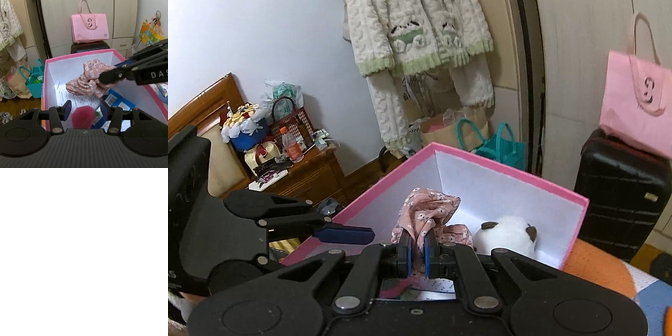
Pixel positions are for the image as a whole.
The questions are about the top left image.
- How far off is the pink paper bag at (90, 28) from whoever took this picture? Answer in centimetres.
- 73.6 centimetres
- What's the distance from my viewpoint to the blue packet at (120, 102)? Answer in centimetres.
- 23.5 centimetres
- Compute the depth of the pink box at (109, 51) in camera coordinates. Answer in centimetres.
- 27.1 centimetres
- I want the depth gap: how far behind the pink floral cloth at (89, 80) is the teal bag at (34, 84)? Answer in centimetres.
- 58.2 centimetres
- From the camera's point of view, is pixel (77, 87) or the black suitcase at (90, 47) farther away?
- the black suitcase at (90, 47)
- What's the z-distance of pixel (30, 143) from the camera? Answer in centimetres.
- 4.2 centimetres
